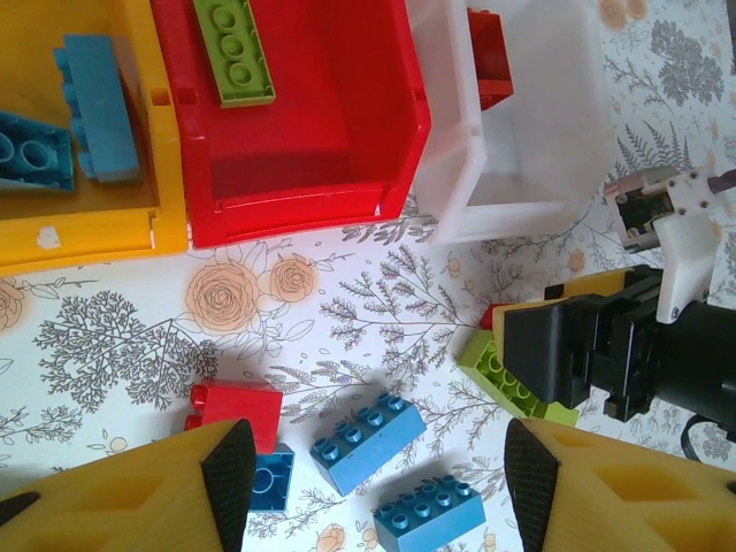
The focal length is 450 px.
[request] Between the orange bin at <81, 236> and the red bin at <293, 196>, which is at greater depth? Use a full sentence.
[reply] When the orange bin at <81, 236> and the red bin at <293, 196> are compared by camera distance, the farther is the red bin.
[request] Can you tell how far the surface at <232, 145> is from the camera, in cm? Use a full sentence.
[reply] In camera coordinates, the surface at <232, 145> has a depth of 25.8cm.
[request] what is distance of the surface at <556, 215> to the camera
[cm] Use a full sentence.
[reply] From the lens, the surface at <556, 215> is about 31.7cm away.
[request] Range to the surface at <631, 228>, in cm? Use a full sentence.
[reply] The camera is separated from the surface at <631, 228> by 23.0cm.
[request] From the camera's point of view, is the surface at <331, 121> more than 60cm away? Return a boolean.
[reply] False
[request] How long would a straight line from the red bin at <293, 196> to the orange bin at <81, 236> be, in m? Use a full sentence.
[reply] The real-world distance between the red bin at <293, 196> and the orange bin at <81, 236> is approximately 0.097m.
